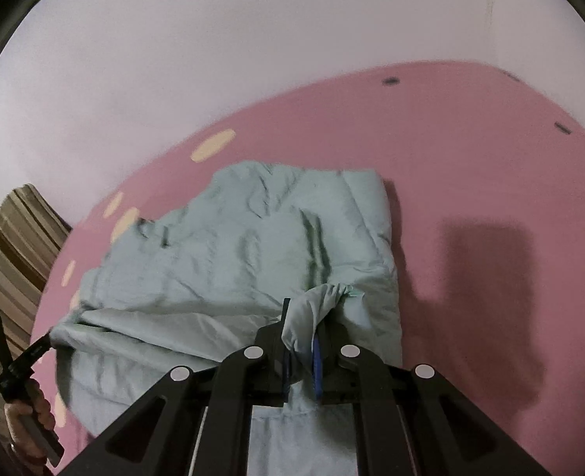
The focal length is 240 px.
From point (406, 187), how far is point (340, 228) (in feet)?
0.30

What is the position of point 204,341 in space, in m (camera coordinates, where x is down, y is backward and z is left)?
(0.078, -0.160, 0.067)

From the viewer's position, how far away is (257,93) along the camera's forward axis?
524mm

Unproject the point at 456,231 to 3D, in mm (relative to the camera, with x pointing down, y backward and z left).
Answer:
(-7, -171, -140)

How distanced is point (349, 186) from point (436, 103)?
0.850 ft

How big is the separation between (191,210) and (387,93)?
0.38m

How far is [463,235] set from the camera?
6.52 inches

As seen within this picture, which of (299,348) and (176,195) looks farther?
(176,195)

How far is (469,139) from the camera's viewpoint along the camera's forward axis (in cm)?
22.2

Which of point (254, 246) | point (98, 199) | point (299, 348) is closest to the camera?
point (299, 348)

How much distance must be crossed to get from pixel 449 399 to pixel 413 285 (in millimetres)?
123

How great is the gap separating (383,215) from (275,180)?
13.6 centimetres

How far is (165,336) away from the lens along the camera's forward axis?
0.17 meters

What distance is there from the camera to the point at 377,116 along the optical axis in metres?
0.31

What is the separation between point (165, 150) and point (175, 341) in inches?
25.82

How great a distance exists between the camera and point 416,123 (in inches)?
10.74

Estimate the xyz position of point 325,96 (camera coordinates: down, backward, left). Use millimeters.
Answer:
(-281, -413, -64)

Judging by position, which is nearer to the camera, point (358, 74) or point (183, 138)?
point (358, 74)

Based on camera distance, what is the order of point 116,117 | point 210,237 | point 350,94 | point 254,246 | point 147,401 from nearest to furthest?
point 147,401
point 254,246
point 210,237
point 350,94
point 116,117

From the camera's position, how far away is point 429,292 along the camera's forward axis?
154mm

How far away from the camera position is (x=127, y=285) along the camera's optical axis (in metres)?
0.26

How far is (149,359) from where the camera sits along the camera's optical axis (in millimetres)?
164

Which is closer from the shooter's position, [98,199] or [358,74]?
[358,74]
